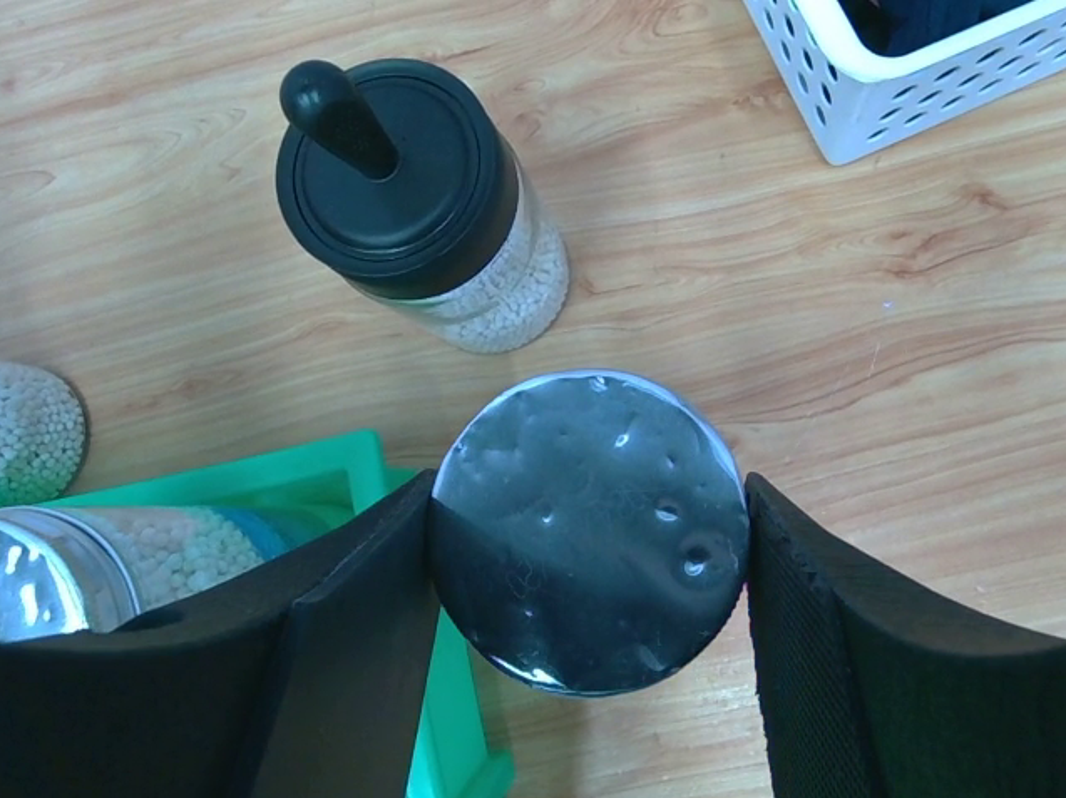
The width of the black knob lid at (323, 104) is 1.5 cm.
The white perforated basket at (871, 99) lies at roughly 22.7 cm from the camera.
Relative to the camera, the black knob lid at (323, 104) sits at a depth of 15.3 cm.
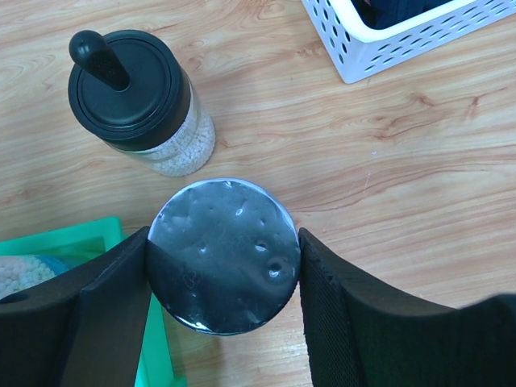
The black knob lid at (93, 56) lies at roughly 14.6 cm from the camera.
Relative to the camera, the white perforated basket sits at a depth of 21.4 cm.
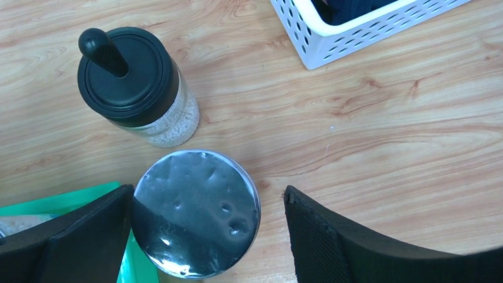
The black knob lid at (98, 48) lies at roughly 14.7 cm from the camera.
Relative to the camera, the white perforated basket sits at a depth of 21.8 cm.
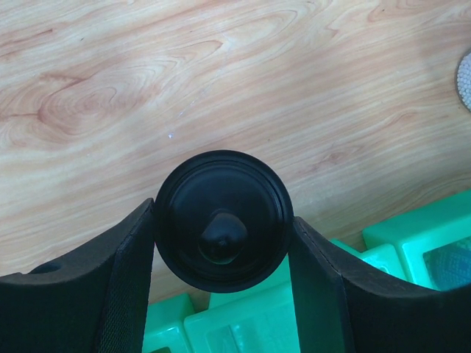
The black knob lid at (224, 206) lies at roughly 13.2 cm from the camera.
